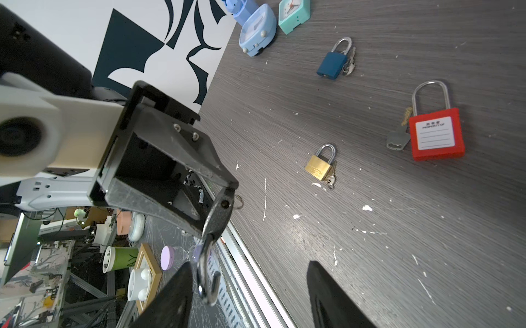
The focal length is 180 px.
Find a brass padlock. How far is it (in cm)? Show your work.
Pixel: (318, 166)
Opposite edges: (313, 175), (331, 144)
Span in the image = sqrt((331 - 313)^2 + (175 - 144)^2) = 36 px
Real span: about 5.4 cm
Distance = focal length * real span / span in the image = 180 * 5.4 / 36 = 27.0 cm
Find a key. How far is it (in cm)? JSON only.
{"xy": [399, 137], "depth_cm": 22.9}
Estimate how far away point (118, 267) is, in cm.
67.4
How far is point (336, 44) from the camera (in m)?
0.31
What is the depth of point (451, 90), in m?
0.21
